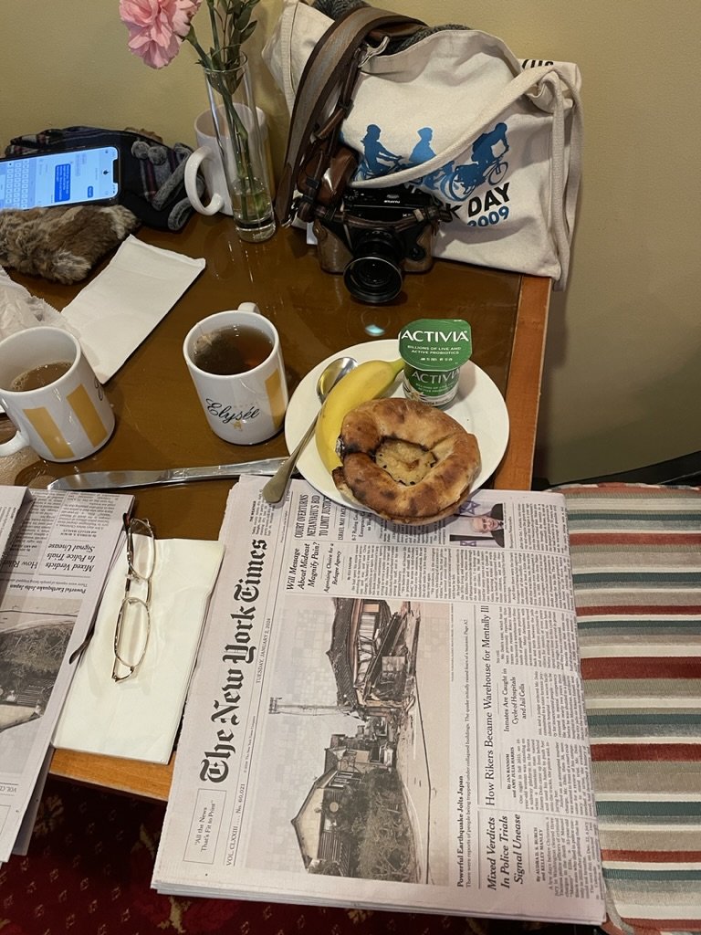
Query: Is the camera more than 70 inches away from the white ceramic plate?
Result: no
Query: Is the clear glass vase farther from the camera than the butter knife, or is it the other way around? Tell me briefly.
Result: The clear glass vase.
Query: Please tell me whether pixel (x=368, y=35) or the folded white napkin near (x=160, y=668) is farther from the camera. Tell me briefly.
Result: Pixel (x=368, y=35) is the more distant one.
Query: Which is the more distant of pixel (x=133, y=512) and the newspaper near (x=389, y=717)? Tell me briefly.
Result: Pixel (x=133, y=512) lies farther out.
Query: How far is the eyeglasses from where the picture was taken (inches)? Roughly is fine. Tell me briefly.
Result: The camera is 27 inches from the eyeglasses.
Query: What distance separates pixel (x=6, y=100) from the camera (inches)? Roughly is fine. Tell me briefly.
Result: It's about 39 inches away.
